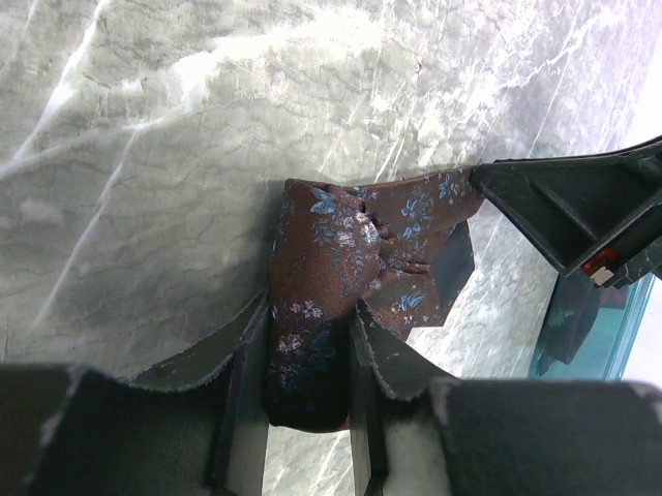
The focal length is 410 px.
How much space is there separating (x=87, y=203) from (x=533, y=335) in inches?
20.27

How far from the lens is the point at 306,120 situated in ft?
0.511

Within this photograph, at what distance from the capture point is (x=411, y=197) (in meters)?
0.203

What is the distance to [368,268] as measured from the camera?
13.3 centimetres

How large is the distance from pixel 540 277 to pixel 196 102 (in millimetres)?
439

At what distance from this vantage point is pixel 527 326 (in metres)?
0.466

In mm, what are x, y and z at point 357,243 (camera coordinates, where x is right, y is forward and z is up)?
(9, 129, 2)

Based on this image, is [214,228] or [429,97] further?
[429,97]

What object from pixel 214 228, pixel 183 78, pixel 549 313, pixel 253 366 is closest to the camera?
pixel 253 366

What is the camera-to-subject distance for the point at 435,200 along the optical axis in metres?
0.221

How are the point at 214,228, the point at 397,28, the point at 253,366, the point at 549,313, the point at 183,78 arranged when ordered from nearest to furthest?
the point at 253,366 < the point at 183,78 < the point at 214,228 < the point at 397,28 < the point at 549,313

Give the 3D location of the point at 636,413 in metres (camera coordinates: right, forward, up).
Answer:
(0.025, 0.032, -0.013)

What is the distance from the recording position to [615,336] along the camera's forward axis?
46.9 centimetres

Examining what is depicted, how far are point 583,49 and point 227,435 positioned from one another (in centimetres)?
45.1

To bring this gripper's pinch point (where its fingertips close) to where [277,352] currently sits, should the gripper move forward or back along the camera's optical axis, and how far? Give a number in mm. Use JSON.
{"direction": "back", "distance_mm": 26}

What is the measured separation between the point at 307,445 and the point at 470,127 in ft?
0.682

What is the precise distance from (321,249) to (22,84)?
0.280 feet

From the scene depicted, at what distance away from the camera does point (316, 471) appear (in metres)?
0.222

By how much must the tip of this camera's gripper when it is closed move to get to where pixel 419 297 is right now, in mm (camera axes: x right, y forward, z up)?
(56, 78, -8)

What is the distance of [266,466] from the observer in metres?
0.191

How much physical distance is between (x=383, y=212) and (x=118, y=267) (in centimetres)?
11.6

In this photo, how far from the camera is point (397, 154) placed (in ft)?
0.667

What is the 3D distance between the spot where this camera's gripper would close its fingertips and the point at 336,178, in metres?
0.056

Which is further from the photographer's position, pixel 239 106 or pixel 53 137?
pixel 239 106

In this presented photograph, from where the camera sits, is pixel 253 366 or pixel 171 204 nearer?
pixel 253 366

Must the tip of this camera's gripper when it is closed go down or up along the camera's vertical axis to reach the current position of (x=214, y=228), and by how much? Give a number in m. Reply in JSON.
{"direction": "up", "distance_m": 0.025}

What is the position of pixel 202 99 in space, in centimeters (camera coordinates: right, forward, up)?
(-3.9, 12.4, 4.7)
